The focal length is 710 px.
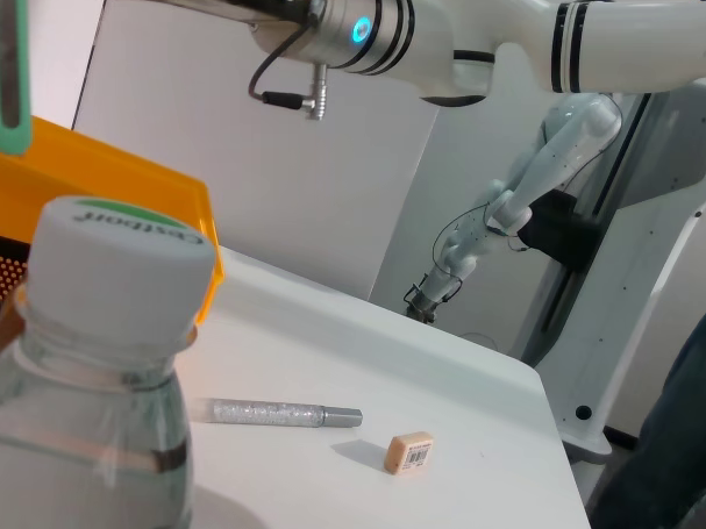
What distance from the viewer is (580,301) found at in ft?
6.452

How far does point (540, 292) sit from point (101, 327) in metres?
2.078

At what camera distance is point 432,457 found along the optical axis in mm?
490

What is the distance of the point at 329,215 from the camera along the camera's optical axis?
0.849m

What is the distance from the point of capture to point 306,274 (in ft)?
2.853

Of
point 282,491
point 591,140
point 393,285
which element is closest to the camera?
point 282,491

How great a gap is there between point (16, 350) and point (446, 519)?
0.339 metres

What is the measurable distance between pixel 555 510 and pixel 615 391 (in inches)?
64.67

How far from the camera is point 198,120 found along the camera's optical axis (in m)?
0.833

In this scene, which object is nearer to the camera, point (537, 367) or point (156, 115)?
point (156, 115)

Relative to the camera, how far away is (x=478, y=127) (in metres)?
2.275

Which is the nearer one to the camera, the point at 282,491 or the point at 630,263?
the point at 282,491

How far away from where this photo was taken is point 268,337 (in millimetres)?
594

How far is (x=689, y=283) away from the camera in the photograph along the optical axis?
8.214 feet

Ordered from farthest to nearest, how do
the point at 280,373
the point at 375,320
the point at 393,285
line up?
the point at 393,285 > the point at 375,320 > the point at 280,373

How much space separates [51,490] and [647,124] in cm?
197.2

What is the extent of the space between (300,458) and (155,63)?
1.846 ft

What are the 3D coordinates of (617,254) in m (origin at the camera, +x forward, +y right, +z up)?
(1.919, 0.706, 0.028)

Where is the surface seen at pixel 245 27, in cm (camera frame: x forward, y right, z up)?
(80.4, -12.1, 26.8)

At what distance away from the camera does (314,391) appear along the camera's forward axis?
526 mm

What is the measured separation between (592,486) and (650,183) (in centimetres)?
85.0

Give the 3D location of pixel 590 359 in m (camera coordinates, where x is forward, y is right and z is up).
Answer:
(1.973, 0.654, -0.264)

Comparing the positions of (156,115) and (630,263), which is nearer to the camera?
(156,115)
